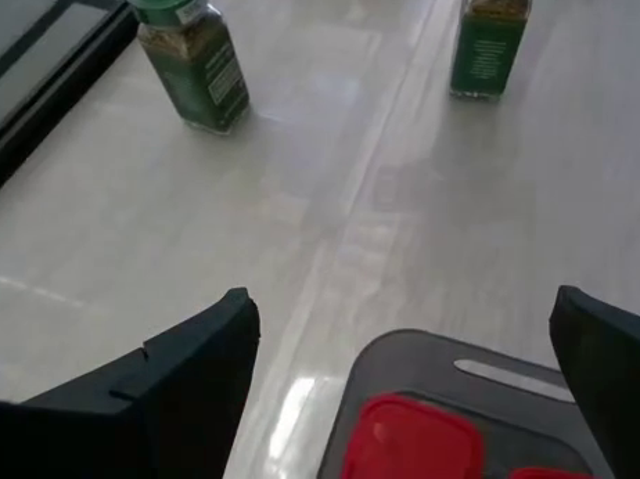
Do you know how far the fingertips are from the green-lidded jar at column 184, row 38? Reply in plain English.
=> From the fingertips, the distance to the green-lidded jar at column 184, row 38 comes to 10 in.
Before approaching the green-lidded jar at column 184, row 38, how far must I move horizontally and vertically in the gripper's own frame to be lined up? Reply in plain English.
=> The in-plane displacement from the gripper axis to the green-lidded jar at column 184, row 38 amounts to 5 in left and 3 in up.
